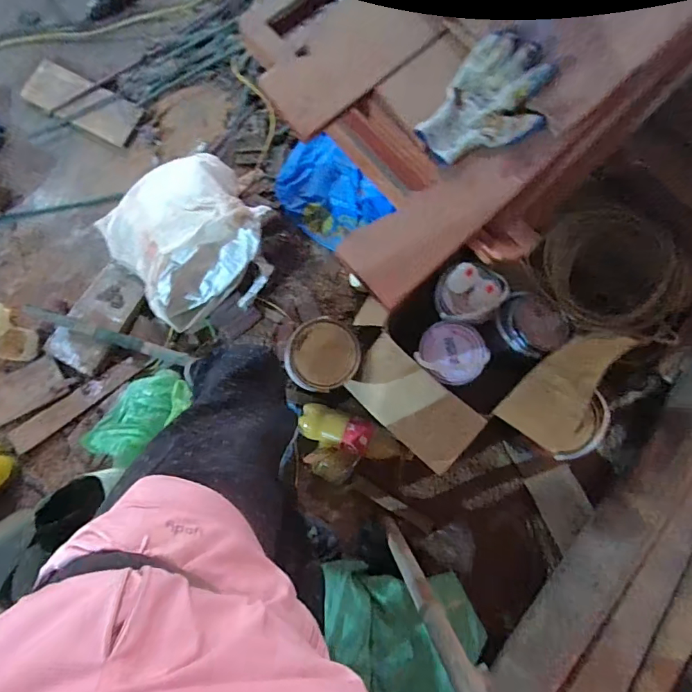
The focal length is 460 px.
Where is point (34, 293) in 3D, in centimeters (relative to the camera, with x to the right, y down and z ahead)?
(-89.7, -15.1, 133.6)

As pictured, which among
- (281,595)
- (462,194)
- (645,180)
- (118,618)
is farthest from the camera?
(645,180)

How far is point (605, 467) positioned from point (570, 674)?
1.662 ft

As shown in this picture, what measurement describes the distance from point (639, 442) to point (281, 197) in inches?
47.07

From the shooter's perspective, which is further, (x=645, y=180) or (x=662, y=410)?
(x=662, y=410)

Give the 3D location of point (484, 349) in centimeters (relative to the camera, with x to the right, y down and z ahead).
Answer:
(33.3, 0.9, 111.7)

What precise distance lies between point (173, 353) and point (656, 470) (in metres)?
1.293

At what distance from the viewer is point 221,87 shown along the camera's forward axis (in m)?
1.429

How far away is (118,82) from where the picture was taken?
1.410m

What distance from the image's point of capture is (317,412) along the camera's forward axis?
1.239m

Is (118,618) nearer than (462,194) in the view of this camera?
Yes

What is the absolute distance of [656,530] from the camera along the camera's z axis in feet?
3.643

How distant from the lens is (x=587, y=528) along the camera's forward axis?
43.40 inches

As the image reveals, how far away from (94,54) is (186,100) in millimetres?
297

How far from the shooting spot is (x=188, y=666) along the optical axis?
0.872 feet

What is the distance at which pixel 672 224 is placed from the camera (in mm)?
1056

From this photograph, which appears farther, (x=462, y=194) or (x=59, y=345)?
(x=59, y=345)

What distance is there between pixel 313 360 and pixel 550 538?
739 mm

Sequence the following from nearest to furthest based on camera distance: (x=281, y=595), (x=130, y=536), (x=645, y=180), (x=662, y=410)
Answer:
(x=130, y=536) < (x=281, y=595) < (x=645, y=180) < (x=662, y=410)

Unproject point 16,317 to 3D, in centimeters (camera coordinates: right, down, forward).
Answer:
(-90.2, -7.9, 126.9)

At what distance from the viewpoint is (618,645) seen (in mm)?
1047

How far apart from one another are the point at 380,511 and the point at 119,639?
3.378 feet

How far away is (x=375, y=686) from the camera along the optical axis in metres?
1.091
